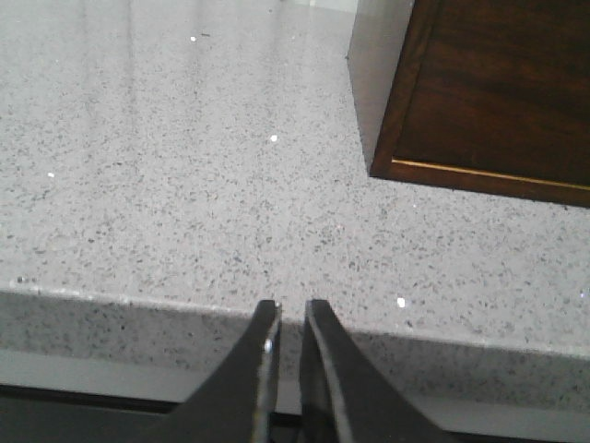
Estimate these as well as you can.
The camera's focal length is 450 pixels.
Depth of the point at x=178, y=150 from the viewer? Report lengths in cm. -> Estimated at 28.7 centimetres.
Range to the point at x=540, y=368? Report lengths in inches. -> The point at x=540, y=368 sits about 7.6 inches away.
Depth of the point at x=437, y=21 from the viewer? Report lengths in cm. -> Approximately 23.6 centimetres.
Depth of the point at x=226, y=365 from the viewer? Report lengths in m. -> It's roughly 0.081 metres from the lens.
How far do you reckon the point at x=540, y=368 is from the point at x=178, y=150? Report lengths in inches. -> Estimated: 8.9 inches.
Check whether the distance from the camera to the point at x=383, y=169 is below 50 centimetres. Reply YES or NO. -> YES.
